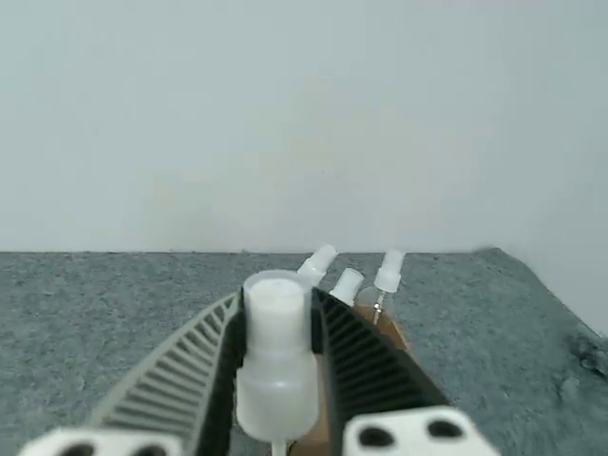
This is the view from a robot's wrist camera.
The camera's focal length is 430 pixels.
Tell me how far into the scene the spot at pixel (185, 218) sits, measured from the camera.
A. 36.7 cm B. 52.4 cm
B
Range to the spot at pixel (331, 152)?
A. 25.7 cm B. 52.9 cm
B
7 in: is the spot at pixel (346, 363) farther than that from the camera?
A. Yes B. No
B
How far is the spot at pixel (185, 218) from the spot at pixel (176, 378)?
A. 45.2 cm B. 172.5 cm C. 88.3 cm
A
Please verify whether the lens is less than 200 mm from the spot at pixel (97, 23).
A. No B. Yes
A
